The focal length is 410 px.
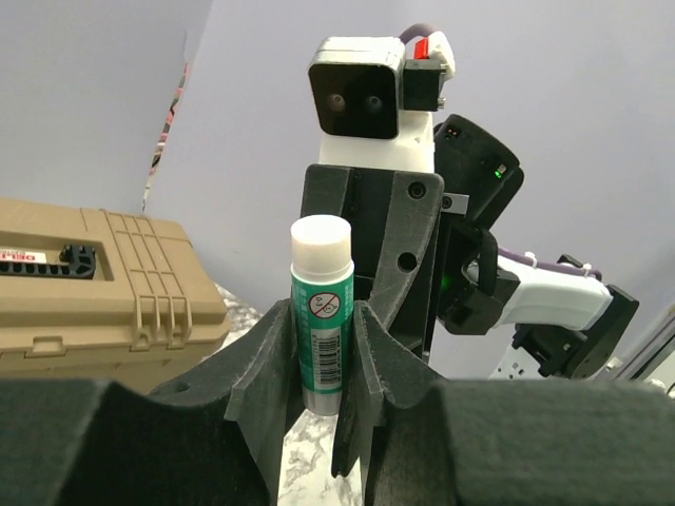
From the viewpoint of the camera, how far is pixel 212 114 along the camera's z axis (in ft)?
2.895

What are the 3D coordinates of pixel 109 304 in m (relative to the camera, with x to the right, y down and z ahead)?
(-0.235, 0.047, 0.416)

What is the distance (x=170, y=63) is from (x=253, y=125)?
0.688 feet

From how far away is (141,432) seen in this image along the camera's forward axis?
0.142 feet

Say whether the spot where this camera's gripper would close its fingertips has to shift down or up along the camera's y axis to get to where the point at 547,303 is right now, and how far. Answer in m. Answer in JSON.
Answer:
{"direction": "down", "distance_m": 0.024}

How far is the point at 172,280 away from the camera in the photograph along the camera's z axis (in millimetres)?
492

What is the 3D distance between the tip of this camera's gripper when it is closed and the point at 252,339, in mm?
47

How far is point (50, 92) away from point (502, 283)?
2.387 feet

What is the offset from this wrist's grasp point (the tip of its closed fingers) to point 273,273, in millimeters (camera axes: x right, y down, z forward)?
(-145, 16, 786)

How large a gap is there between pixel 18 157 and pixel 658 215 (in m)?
1.048

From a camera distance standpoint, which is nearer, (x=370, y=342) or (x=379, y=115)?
(x=370, y=342)

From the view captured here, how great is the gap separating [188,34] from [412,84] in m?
0.826

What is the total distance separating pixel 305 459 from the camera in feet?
2.107

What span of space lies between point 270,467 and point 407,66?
163 mm

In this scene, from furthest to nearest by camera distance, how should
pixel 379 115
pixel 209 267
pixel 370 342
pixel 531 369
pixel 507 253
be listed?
pixel 209 267
pixel 531 369
pixel 507 253
pixel 379 115
pixel 370 342

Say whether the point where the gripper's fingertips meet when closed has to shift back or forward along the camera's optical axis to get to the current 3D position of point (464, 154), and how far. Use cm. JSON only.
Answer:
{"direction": "forward", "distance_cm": 10.4}

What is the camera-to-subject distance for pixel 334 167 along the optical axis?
189mm

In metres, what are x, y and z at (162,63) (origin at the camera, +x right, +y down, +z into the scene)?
(-0.357, -0.390, 0.821)

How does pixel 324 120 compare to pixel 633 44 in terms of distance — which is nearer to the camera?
pixel 324 120

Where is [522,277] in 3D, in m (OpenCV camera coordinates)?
(0.157, 0.017, 0.356)

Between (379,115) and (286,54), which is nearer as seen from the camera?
(379,115)

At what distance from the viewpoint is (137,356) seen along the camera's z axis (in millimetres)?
444

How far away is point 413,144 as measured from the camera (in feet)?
0.647

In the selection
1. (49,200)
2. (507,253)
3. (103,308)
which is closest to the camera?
(507,253)

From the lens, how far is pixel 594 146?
677mm

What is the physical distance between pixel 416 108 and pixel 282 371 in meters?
0.135

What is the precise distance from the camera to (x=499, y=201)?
0.284 metres
